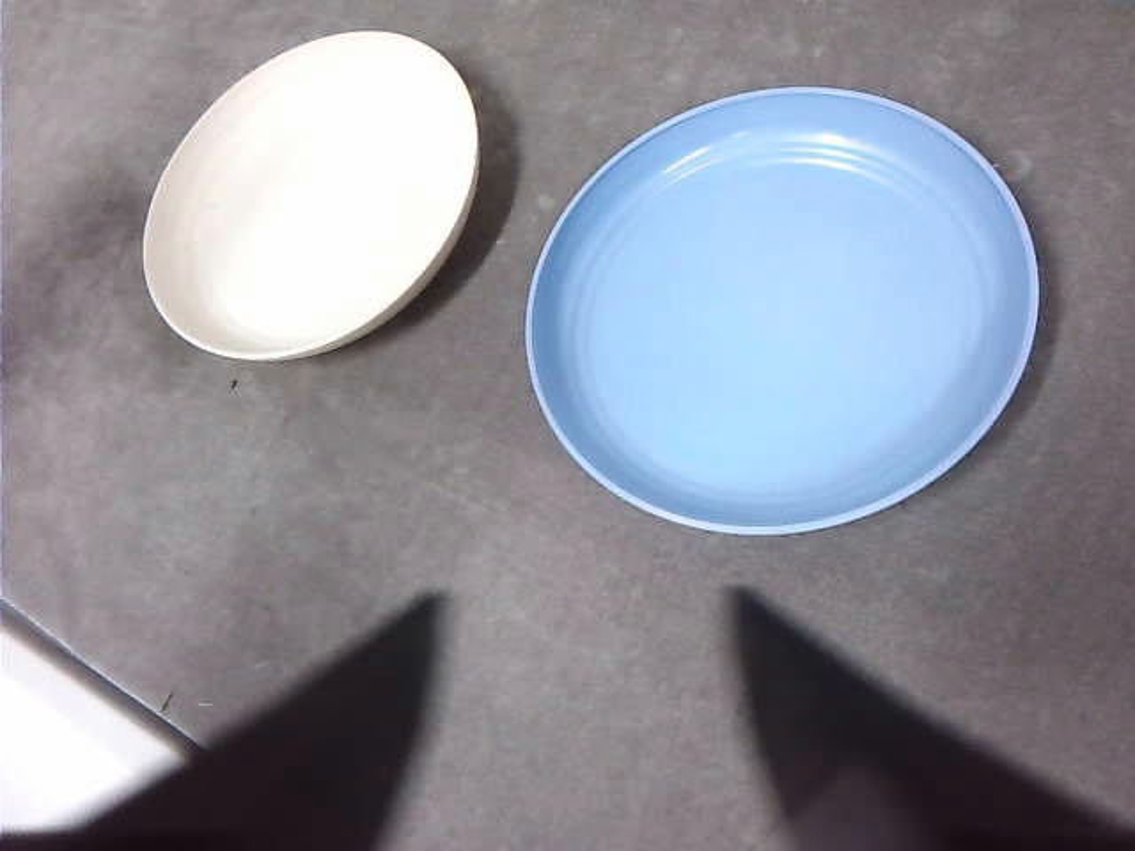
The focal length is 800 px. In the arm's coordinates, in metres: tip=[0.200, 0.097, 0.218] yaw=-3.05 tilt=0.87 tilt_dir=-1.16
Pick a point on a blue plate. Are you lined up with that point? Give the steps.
Blue plate: pixel (781, 305)
Where the gripper would land, going straight down: (766, 723)
Offset right in the image: about 0.022 m
Offset up in the image: about 0.166 m
Image right, in the arm's axes = (cos(yaw), sin(yaw)) = (cos(-3.05), sin(-3.05)) = (-0.996, -0.091)
Image up, in the arm's axes = (-sin(yaw), cos(yaw)) = (0.091, -0.996)
Move = offset right * image right + offset up * image up = 0.022 * (-0.996, -0.091) + 0.166 * (0.091, -0.996) = (-0.007, -0.167) m
New position = tip + move = (0.200, 0.097) + (-0.007, -0.167) = (0.193, -0.070) m
Distance to move = sqrt((-0.007)^2 + (-0.167)^2) = 0.167 m
Lined up (within 0.02 m)? 0.167 >= 0.02, so no
